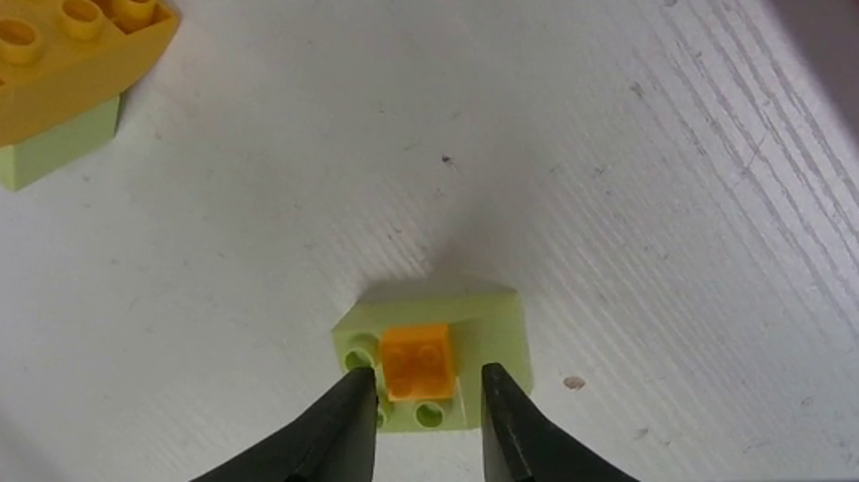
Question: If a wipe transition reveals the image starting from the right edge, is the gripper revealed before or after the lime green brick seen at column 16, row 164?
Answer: before

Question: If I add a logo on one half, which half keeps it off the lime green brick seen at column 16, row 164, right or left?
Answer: right

